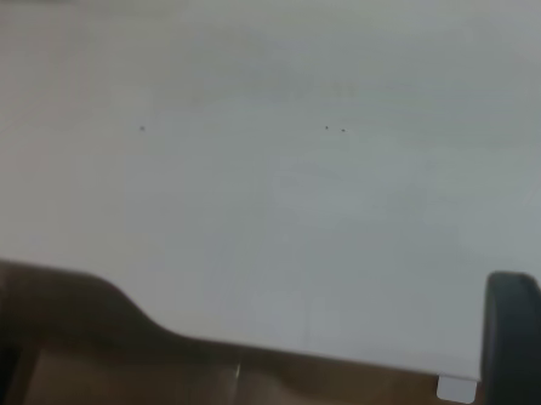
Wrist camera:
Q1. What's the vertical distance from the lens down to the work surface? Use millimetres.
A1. 410 millimeters

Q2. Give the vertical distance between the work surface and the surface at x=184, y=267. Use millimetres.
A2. 0 millimeters

